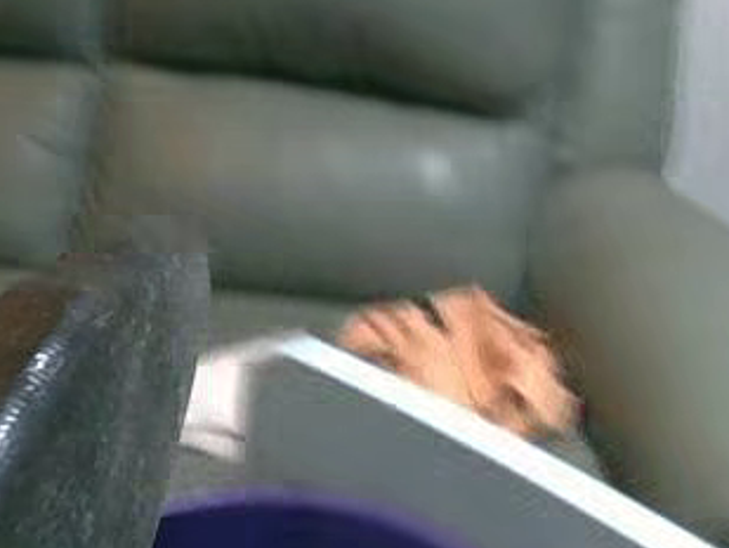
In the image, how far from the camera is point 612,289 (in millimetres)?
920

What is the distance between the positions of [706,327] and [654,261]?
0.107m

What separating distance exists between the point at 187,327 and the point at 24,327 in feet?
0.079

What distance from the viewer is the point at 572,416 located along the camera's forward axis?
2.903ft

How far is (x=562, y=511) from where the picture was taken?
0.461m

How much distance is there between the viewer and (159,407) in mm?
89

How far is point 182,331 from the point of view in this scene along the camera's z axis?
0.309 feet

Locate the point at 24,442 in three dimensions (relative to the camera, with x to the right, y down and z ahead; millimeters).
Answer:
(-22, 11, 64)

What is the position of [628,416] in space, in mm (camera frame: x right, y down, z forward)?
(230, 123, 830)

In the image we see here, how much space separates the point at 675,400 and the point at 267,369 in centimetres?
39.7

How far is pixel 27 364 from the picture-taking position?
6.8 cm

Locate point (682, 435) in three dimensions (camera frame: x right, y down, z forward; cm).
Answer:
(26.1, 13.2, 78.0)

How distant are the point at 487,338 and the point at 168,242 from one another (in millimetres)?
870

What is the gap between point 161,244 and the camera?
90 millimetres

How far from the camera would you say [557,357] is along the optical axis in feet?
3.102

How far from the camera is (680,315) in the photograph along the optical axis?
2.794ft

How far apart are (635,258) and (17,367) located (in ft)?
2.984
